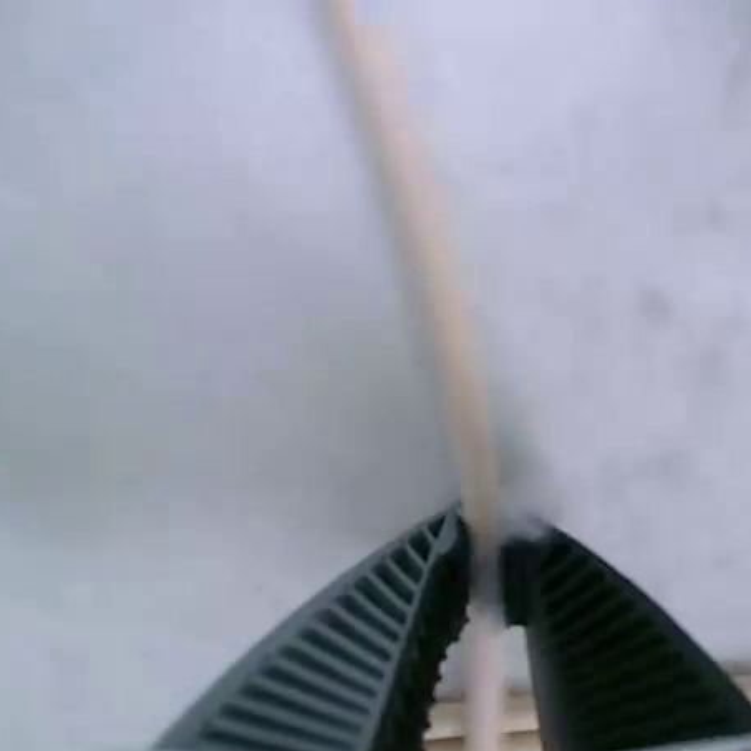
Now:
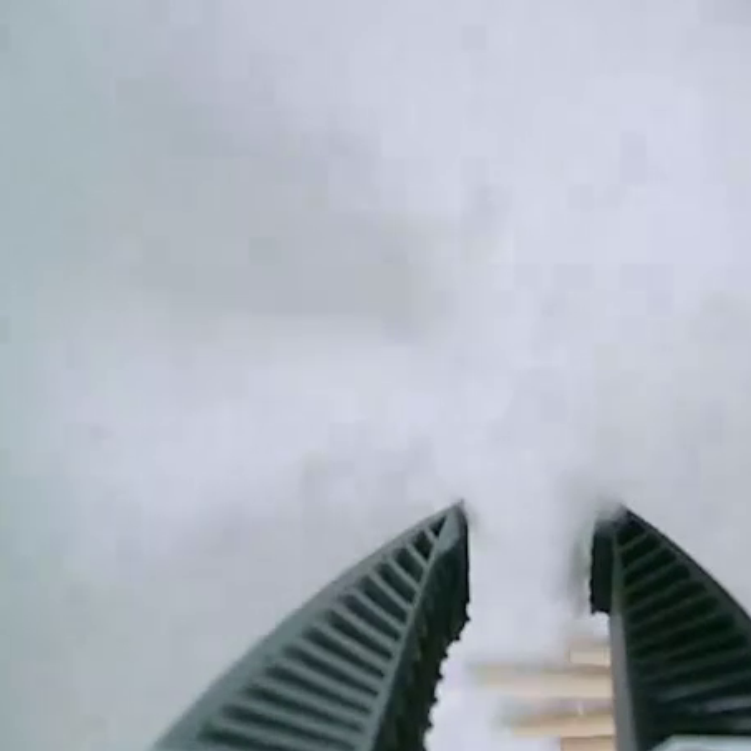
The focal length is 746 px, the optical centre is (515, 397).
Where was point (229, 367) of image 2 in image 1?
out of view
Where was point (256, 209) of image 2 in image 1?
out of view
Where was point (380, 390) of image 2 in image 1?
out of view
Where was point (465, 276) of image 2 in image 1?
[4, 178]
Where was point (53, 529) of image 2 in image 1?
out of view
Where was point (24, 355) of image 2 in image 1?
out of view
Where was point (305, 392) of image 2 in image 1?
out of view
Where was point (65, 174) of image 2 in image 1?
out of view
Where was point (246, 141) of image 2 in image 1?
out of view
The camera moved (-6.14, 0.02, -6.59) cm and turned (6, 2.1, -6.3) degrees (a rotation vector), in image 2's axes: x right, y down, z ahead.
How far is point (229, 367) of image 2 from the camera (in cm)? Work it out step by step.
Match in image 1: out of view, so can't triangulate
Estimated depth ≈ 17.5 cm
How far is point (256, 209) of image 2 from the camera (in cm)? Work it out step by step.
Match in image 1: out of view, so can't triangulate
Estimated depth ≈ 16.9 cm
